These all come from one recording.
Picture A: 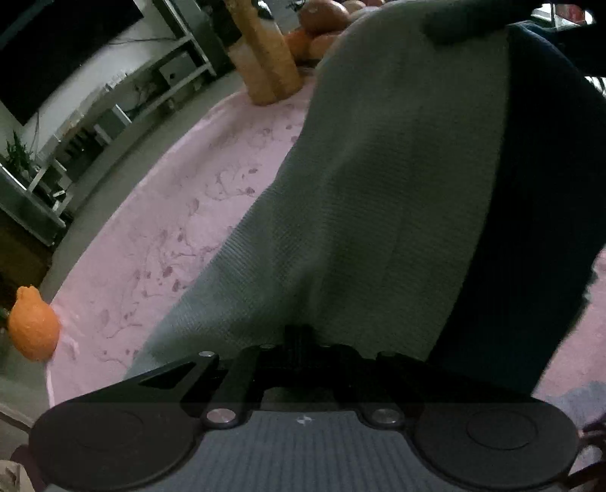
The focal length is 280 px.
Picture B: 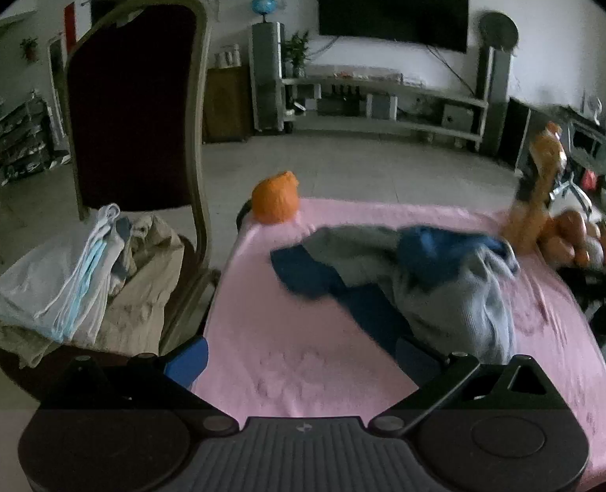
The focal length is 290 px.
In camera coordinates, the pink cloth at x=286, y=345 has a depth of 0.373 metres.
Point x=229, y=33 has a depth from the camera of 1.881 metres.
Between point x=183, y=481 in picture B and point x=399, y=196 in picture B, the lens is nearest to point x=183, y=481 in picture B.
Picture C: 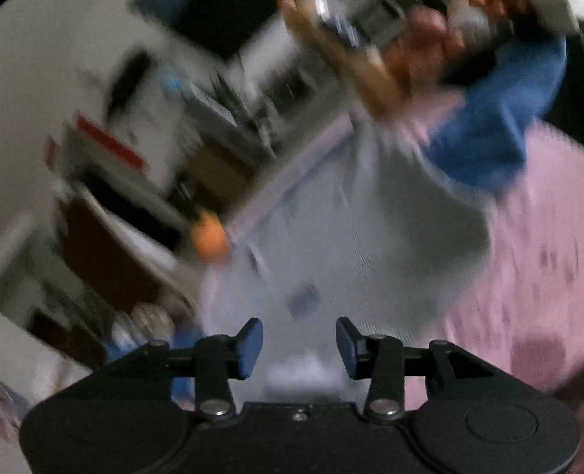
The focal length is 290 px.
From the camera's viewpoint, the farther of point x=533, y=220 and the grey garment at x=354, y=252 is the grey garment at x=354, y=252.
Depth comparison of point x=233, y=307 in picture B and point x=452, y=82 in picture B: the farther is point x=452, y=82 in picture B.
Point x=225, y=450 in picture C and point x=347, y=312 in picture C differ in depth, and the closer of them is point x=225, y=450 in picture C.
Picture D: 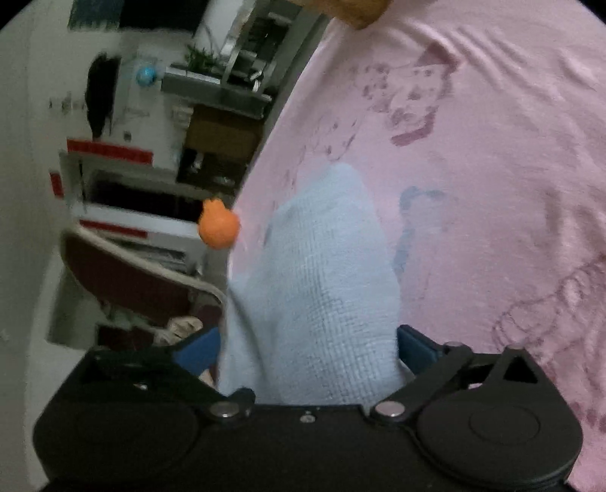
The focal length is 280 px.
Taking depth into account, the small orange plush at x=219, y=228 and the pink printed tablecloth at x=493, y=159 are 0.543 metres apart.
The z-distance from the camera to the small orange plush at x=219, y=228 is 0.584 metres.
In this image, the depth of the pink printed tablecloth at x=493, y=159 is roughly 0.131 metres.
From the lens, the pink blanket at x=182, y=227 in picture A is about 0.289 metres away.
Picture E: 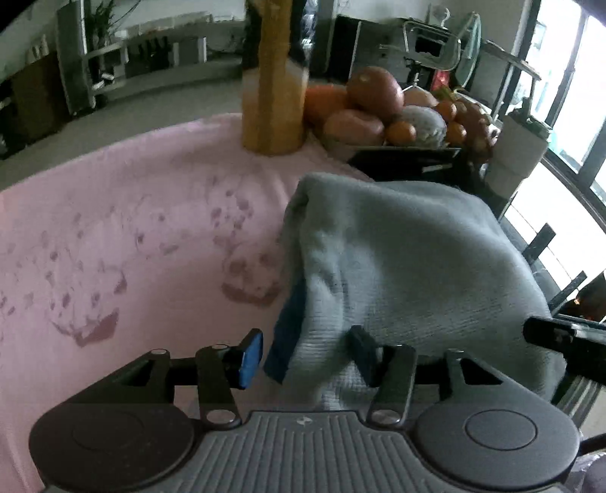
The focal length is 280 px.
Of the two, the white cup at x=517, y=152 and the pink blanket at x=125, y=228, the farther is the white cup.
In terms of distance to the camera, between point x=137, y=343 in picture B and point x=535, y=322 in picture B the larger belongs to point x=535, y=322 in picture B.
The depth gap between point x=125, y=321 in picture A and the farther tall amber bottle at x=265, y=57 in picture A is 0.050 metres.
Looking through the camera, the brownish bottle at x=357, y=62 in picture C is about 0.401 metres away.
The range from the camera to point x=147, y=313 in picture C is 0.641 metres.
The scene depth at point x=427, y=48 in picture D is 0.177 metres.
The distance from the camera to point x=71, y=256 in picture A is 1.287 metres.
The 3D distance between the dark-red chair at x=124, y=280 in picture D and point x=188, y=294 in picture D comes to 0.201 metres.
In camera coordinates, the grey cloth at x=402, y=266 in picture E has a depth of 0.178 metres.
